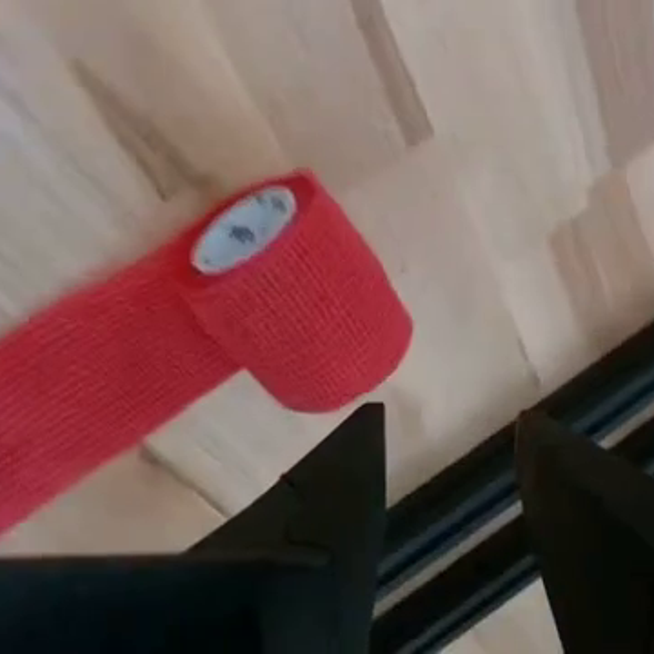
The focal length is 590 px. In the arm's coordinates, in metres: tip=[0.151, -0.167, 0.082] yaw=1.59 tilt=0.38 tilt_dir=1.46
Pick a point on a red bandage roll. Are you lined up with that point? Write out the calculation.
Red bandage roll: at (262, 293)
Going straight down, the gripper lands at: (369, 328)
Offset right in the picture ≈ -0.027 m
Offset up in the picture ≈ 0.015 m
Picture right, in the arm's axes = (cos(yaw), sin(yaw)) = (cos(1.59), sin(1.59)) = (-0.019, 1.000)
Picture up, in the arm's axes = (-sin(yaw), cos(yaw)) = (-1.000, -0.019)
Move = offset right × picture right + offset up × picture up = -0.027 × (-0.019, 1.000) + 0.015 × (-1.000, -0.019) = (-0.014, -0.027) m
Target = tip + move = (0.151, -0.167) + (-0.014, -0.027) = (0.137, -0.194) m
Length of the move = √((-0.014)² + (-0.027)²) = 0.030 m
Lined up (within 0.02 m)? 0.030 ≥ 0.02, so no
